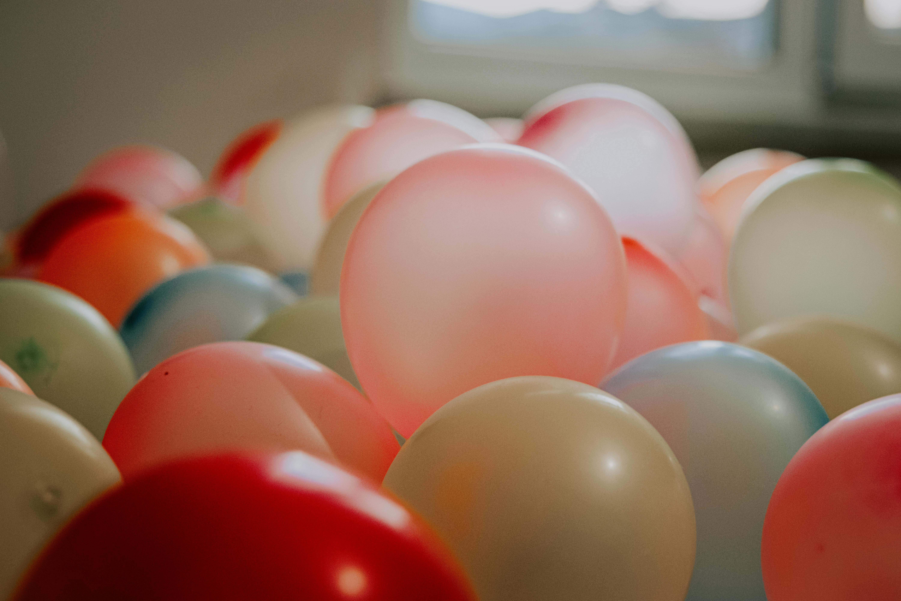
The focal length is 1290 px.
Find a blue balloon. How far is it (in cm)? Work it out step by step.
Pixel: (201, 311)
Edges: (123, 338), (282, 282)
Size in pixels = sqrt((282 - 123)^2 + (338 - 282)^2) = 169 px
True size ≈ 18.3 cm
Distance from the camera = focal length * true size / size in pixels = 1290 * 18.3 / 169 = 139.7 cm
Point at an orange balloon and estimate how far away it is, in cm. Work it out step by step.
Pixel: (120, 259)
Edges: (39, 278), (199, 242)
Size in pixels = sqrt((199 - 39)^2 + (278 - 242)^2) = 164 px
True size ≈ 20.1 cm
Distance from the camera = focal length * true size / size in pixels = 1290 * 20.1 / 164 = 158.1 cm
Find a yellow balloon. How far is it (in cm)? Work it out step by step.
Pixel: (339, 241)
Edges: (314, 294), (380, 181)
Size in pixels = sqrt((380 - 314)^2 + (294 - 181)^2) = 131 px
True size ≈ 14.5 cm
Distance from the camera = focal length * true size / size in pixels = 1290 * 14.5 / 131 = 142.8 cm
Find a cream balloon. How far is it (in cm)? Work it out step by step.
Pixel: (296, 184)
Edges: (275, 263), (329, 106)
Size in pixels = sqrt((329 - 275)^2 + (263 - 106)^2) = 166 px
True size ≈ 23.7 cm
Distance from the camera = focal length * true size / size in pixels = 1290 * 23.7 / 166 = 184.2 cm
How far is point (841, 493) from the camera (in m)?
0.973
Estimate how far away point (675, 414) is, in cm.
110.1
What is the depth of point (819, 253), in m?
1.405
